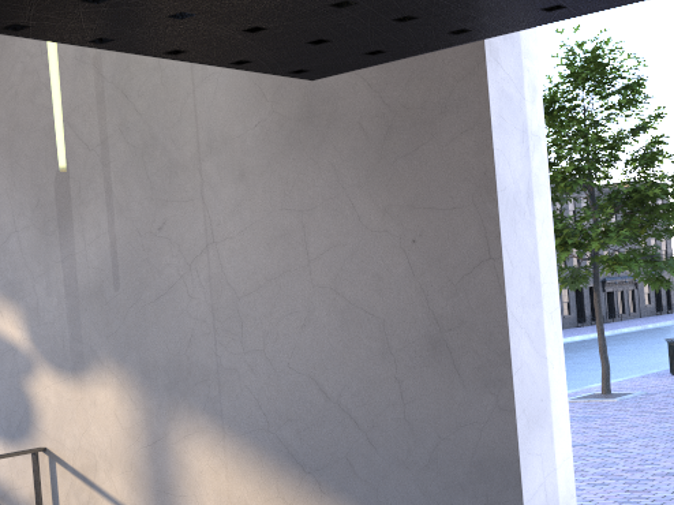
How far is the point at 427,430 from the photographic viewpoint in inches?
211

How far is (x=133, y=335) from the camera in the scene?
6.42 m

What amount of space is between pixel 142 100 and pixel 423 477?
8.11 feet

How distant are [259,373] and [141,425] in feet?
2.92

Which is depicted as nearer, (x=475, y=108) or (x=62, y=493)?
(x=475, y=108)

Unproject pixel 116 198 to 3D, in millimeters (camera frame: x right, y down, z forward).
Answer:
(-1186, -292, 6468)

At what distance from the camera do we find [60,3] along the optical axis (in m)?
0.85

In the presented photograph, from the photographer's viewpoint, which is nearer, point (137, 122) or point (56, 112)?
point (56, 112)

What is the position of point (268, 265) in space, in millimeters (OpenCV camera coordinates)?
(-335, 63, 5873)

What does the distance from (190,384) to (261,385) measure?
1.55 ft

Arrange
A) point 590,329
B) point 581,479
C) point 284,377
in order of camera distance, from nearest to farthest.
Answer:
point 284,377 < point 581,479 < point 590,329

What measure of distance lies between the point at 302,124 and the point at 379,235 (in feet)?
2.22

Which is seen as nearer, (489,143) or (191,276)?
(489,143)

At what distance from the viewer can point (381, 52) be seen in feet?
3.74

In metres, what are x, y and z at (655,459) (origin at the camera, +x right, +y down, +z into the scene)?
(3.71, 2.43, 14.52)

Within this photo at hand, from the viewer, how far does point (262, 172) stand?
5.88 metres

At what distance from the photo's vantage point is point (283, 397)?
5.83 metres

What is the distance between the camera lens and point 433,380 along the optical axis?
535 cm

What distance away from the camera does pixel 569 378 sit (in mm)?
29553

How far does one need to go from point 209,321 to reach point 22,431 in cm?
165

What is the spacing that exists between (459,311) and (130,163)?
2108mm

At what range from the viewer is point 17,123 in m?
6.93

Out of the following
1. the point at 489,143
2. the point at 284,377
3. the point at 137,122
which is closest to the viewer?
the point at 489,143
